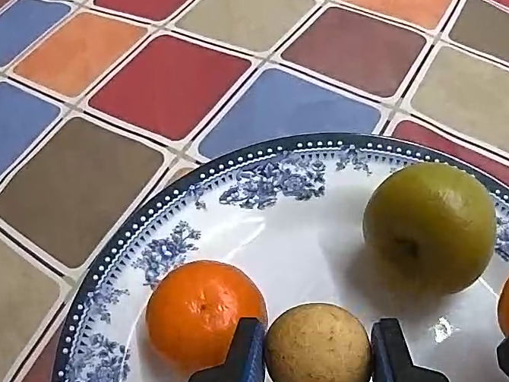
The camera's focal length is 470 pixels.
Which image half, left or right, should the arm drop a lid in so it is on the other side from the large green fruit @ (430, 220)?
Left
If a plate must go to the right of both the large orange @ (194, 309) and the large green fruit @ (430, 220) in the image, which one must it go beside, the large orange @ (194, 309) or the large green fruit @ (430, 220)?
The large green fruit
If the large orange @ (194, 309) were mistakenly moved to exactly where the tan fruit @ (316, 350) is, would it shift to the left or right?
Right
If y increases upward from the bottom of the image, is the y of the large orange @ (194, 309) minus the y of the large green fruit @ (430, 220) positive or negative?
Negative
